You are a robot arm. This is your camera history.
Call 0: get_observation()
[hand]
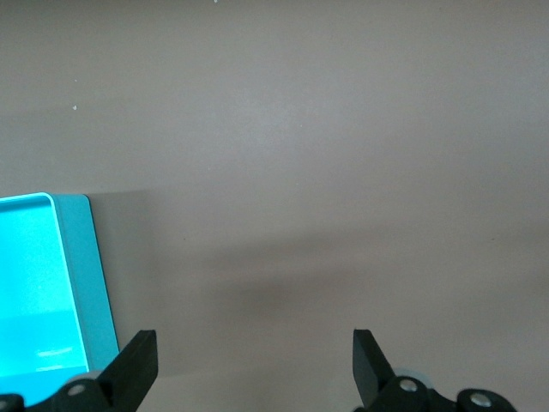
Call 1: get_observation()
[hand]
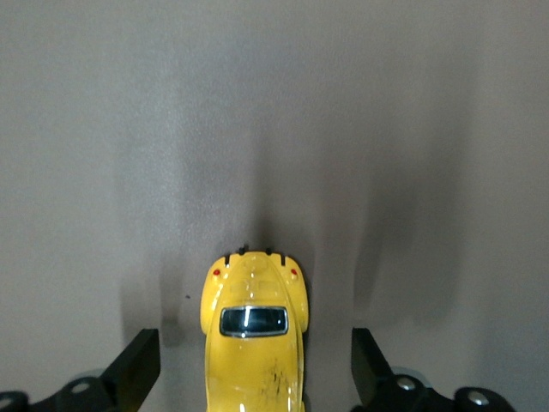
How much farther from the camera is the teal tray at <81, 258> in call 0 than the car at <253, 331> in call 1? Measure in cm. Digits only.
37.9
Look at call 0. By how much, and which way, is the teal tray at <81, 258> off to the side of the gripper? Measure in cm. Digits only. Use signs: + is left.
28.7
